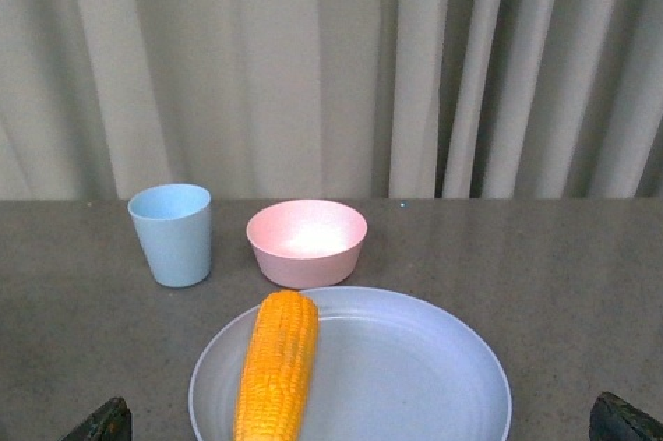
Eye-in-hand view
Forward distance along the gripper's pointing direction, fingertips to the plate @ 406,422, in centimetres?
Roughly 21.8cm
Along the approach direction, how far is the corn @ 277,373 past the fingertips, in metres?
Roughly 0.223m
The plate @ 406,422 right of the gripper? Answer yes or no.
Yes
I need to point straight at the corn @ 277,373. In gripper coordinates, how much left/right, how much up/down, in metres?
0.033m left / 0.172m down
